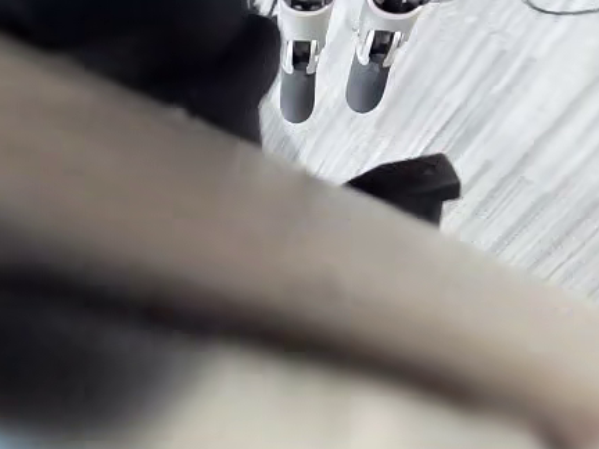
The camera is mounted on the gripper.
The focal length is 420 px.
(1) The spot at pixel x=515, y=103 — depth? Tell me briefly.
Solution: The distance from the camera to the spot at pixel x=515, y=103 is 982 mm.
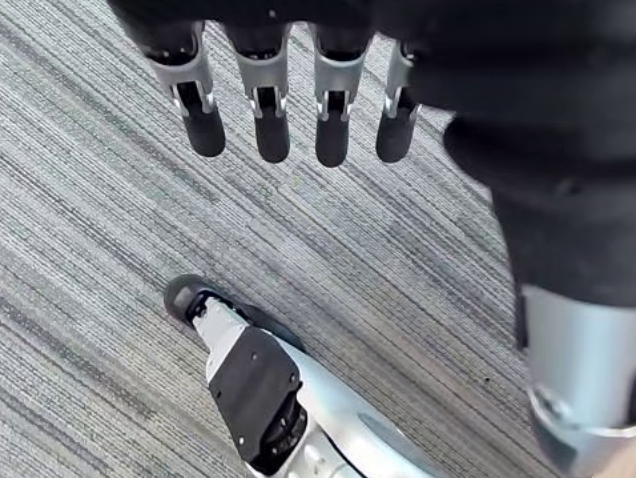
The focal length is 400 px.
(2) The spot at pixel x=500, y=393 — depth? Tell me briefly.
Solution: The distance from the camera to the spot at pixel x=500, y=393 is 565 mm.
